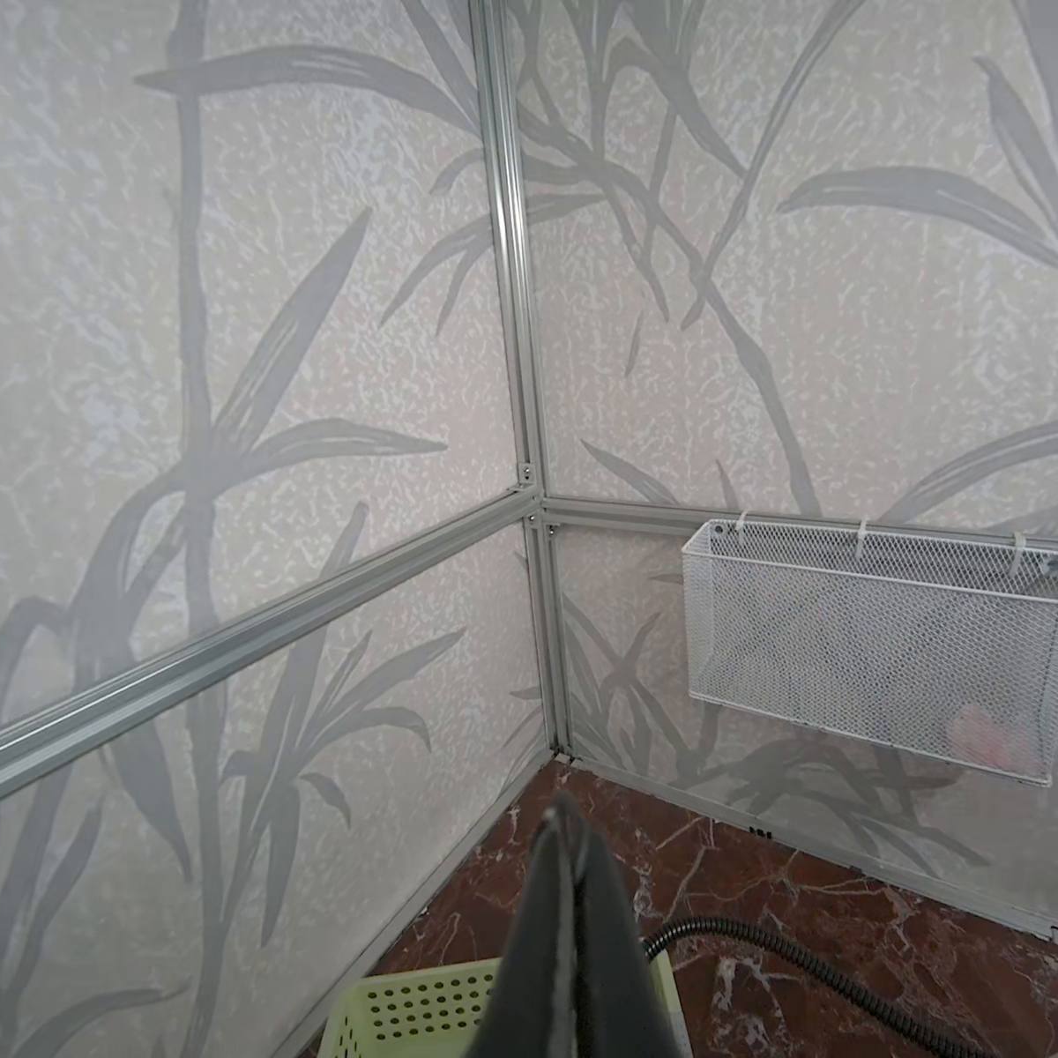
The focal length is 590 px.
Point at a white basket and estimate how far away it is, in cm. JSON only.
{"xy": [905, 641], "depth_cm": 57.9}
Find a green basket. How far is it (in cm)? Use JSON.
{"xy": [416, 1011], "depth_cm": 54.1}
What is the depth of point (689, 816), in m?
0.783
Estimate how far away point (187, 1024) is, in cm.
51.1
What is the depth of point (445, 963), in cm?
62.9
